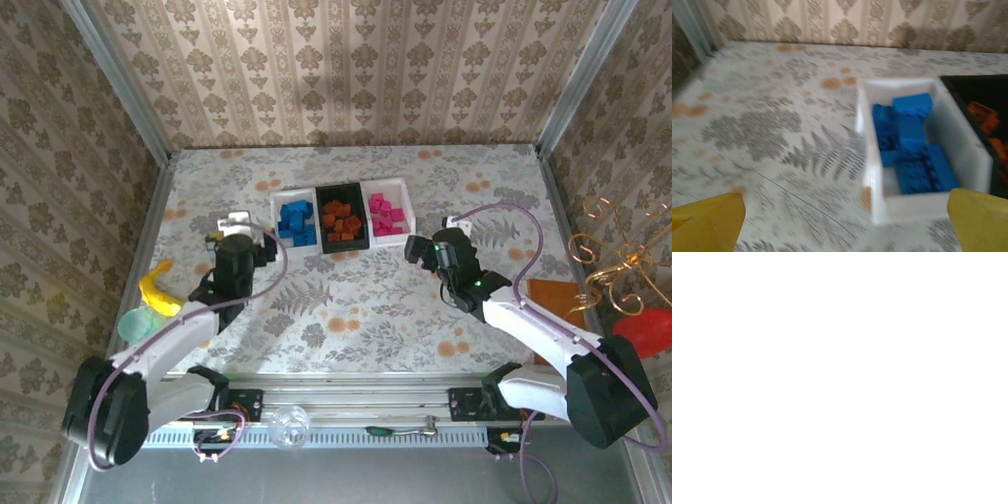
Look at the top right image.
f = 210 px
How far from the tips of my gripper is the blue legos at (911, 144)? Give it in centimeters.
18.0 centimeters
